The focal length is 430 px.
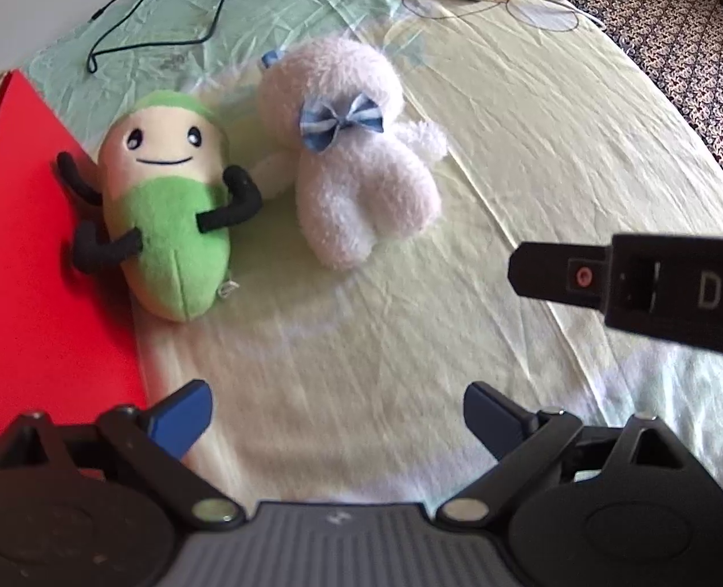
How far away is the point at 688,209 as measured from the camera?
214mm

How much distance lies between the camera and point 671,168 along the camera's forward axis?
227 mm

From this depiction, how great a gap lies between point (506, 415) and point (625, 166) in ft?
0.699

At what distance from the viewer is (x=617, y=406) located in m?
0.179

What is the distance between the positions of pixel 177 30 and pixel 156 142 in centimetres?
26.6

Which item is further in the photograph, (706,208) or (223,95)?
(223,95)

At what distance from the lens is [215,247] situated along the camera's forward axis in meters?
0.198

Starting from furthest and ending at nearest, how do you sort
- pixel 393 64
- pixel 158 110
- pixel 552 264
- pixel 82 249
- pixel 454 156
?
pixel 393 64 → pixel 454 156 → pixel 158 110 → pixel 82 249 → pixel 552 264

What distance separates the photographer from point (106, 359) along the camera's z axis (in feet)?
0.602

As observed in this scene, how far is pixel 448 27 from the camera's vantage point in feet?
0.972

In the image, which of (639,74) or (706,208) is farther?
(639,74)

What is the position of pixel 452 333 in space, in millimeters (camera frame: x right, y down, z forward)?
(45, 19, 205)

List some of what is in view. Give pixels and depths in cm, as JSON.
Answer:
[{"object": "red box", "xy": [36, 268], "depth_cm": 14.6}, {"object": "pink plush", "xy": [357, 176], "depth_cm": 20.0}, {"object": "green bean plush", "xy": [165, 213], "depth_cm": 18.3}]

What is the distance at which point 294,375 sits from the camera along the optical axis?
20.6cm

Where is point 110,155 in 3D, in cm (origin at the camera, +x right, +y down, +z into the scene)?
(-13.1, -7.2, 18.8)

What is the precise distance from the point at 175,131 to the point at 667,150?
31.6 cm

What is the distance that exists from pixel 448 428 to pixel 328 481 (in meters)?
0.061

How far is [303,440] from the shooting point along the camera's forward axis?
0.631 feet
